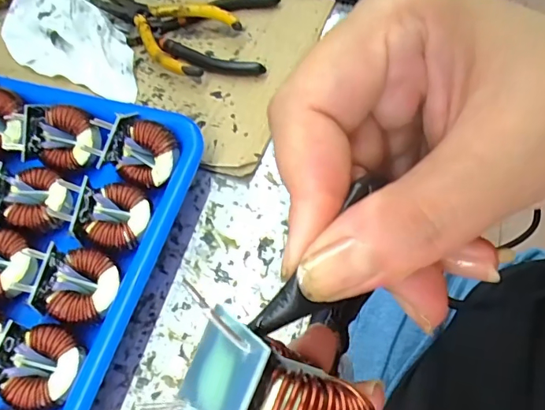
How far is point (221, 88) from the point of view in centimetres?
33.8

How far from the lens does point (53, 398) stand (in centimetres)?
22.3

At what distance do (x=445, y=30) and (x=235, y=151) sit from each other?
20.8cm

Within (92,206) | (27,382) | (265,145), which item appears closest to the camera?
(27,382)

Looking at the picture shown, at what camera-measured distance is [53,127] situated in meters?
0.288

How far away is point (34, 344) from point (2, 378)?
20 mm

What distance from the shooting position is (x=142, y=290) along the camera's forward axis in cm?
27.0

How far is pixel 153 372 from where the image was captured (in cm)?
24.8

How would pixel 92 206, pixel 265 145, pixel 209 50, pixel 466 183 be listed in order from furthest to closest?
pixel 209 50 → pixel 265 145 → pixel 92 206 → pixel 466 183

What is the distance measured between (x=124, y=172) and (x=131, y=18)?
0.143 meters

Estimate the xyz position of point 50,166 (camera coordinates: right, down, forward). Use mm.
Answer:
(-141, -24, 291)

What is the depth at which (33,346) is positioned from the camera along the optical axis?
0.234 m

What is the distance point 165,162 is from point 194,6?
146 millimetres

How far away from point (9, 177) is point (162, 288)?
115 millimetres

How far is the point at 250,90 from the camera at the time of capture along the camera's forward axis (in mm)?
336

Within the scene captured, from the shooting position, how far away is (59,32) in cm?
36.2

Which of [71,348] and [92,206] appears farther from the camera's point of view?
[92,206]

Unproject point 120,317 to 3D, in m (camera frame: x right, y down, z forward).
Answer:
(-0.086, 0.064, 0.261)

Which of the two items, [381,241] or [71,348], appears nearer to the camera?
[381,241]

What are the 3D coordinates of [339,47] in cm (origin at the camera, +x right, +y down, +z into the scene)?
(1.6, -3.7, 10.9)

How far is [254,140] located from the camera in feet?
1.027

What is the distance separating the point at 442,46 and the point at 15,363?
236mm
